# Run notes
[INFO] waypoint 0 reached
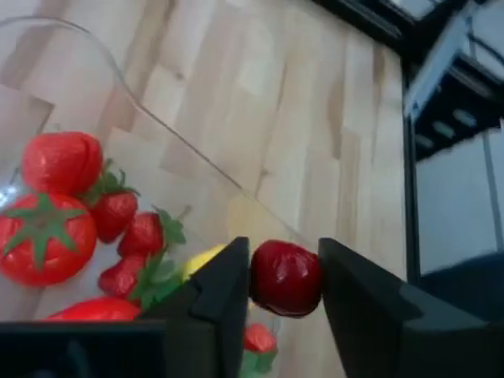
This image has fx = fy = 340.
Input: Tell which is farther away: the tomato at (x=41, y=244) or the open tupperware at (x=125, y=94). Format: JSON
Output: {"answer": "open tupperware"}
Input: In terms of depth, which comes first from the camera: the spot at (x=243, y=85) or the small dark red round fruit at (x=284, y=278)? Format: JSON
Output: {"answer": "small dark red round fruit at (x=284, y=278)"}
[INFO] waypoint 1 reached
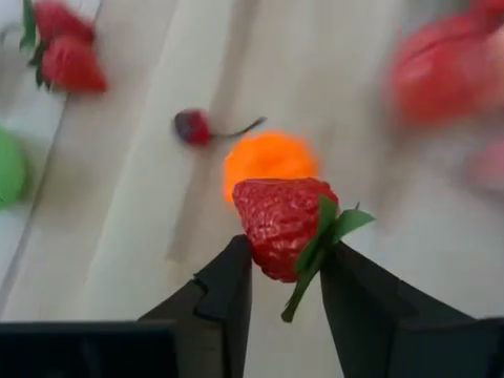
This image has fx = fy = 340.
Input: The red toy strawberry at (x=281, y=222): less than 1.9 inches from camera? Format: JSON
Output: {"answer": false}
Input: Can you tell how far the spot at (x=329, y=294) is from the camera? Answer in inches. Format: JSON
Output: {"answer_in": 4}
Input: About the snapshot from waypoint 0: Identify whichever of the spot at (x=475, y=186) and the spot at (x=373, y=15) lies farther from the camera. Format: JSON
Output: {"answer": "spot at (x=475, y=186)"}
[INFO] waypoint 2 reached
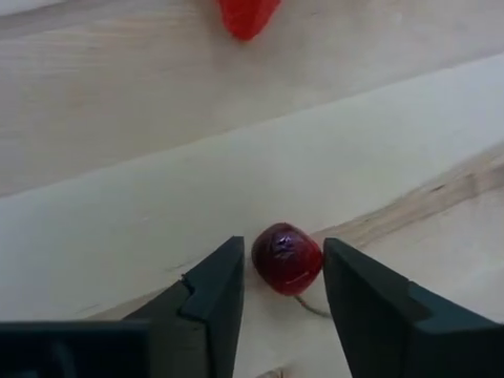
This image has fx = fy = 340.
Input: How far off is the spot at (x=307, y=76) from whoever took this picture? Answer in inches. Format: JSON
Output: {"answer_in": 5}
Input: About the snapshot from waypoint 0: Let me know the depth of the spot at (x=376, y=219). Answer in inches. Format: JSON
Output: {"answer_in": 14}
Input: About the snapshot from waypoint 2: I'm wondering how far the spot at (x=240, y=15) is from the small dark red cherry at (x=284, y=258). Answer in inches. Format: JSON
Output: {"answer_in": 3}
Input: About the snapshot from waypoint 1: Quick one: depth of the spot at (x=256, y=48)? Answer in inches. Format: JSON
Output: {"answer_in": 9}
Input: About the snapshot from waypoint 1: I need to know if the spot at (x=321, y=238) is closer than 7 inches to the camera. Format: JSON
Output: {"answer": true}
